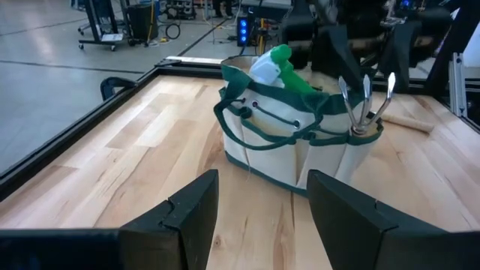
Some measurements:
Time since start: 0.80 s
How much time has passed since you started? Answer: 0.80 s
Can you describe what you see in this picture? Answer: A white fabric tote with green trim, holding a bottle and some tools, sits on a wooden tabletop between my two black gripper fingers, with a grey floor and equipment in the background.
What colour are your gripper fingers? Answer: My gripper fingers are black.
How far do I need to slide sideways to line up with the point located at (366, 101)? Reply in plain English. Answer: In the left-right direction, the point located at (366, 101) is displaced from the claw by 11.0 cm right.
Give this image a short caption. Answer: Tool tote on a wooden workbench
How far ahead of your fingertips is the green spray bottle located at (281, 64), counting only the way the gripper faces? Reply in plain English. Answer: Moving straight along its axis, the tool tip reaches the level of the green spray bottle located at (281, 64) after 14.6 cm.
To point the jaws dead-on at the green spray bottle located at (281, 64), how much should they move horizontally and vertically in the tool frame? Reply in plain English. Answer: Aligning the claw with the green spray bottle located at (281, 64) in the tool frame takes 2.7 cm right and 4.2 cm up.
